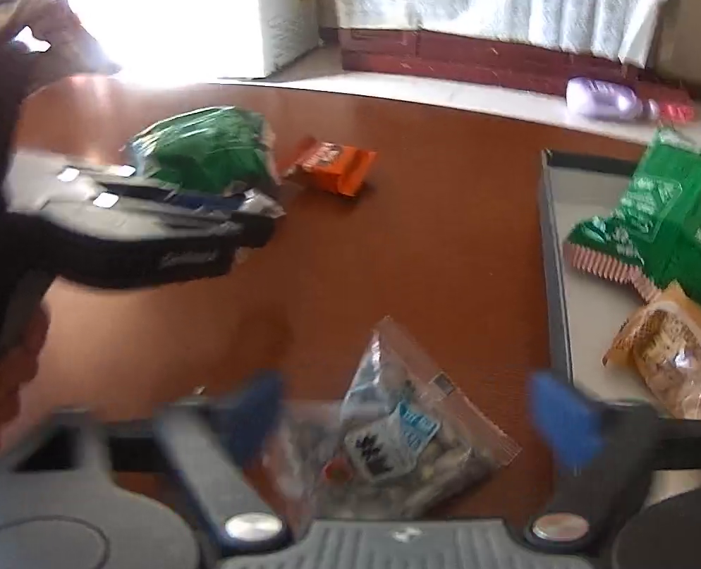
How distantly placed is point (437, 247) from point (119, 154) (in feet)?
1.131

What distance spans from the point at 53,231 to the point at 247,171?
0.227 meters

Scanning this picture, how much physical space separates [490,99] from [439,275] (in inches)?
65.68

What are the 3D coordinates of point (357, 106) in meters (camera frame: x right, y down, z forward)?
(0.005, -0.187, 0.533)

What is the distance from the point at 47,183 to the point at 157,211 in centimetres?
5.0

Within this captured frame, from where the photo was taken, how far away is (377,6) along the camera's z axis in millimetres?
1843

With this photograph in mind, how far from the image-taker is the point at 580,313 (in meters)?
0.277

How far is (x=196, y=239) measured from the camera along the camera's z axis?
0.634 feet

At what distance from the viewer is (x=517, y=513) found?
198mm

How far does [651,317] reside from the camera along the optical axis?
223mm

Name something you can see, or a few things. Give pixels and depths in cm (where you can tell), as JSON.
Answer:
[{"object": "green bag", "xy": [669, 218], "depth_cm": 24.1}, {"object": "clear printed packet", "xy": [401, 429]}, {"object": "peanut pack", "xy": [683, 362], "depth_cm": 20.4}, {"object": "grey tray", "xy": [553, 267], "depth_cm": 26.7}]

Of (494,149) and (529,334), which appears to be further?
(494,149)

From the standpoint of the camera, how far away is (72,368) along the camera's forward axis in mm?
270

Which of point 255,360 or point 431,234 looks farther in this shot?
point 431,234

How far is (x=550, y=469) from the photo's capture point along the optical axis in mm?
212

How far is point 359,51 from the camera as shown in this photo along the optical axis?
2.009m

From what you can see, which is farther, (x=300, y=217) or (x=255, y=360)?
(x=300, y=217)

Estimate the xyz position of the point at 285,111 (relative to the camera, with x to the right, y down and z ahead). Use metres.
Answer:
(-0.072, -0.183, 0.536)
